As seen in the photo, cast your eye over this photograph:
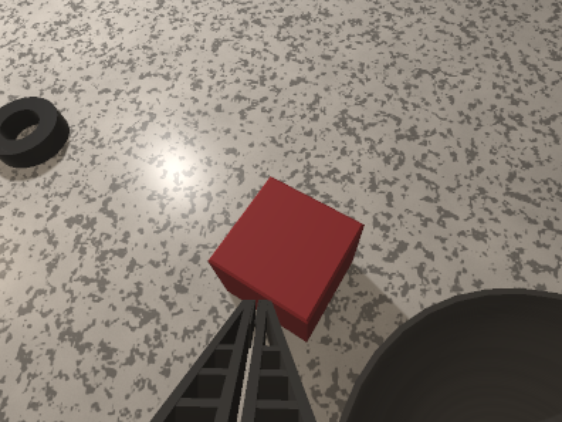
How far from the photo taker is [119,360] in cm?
24.4

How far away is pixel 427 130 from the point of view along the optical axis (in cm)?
31.1

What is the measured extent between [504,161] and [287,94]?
0.602ft

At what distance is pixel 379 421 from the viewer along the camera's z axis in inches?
8.05

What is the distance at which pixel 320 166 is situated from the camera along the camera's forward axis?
0.300 metres

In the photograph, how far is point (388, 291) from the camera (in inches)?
10.00

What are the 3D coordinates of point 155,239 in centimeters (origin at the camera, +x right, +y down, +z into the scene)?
(-9.1, 2.0, 28.0)

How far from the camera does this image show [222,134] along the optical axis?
32.0 centimetres

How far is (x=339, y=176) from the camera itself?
295mm

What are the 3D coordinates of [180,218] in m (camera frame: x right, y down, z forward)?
(-0.074, 0.005, 0.287)

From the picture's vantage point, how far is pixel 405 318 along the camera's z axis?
0.246 m
